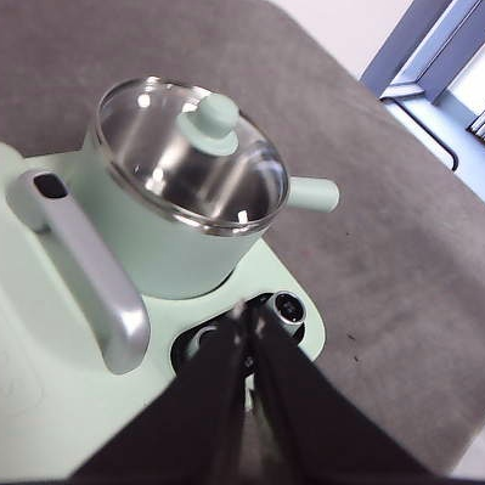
> If the arm jogs its gripper a bit to the left in the camera image, does that move it toward or away from the lid at (192, 151)? Format: JSON
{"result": "toward"}
> Viewing this photo on a small screen that starts at the top and scrolls down, which of the steamer at (169, 248) or the lid at (192, 151) comes into view last? Format: JSON
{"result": "the steamer"}
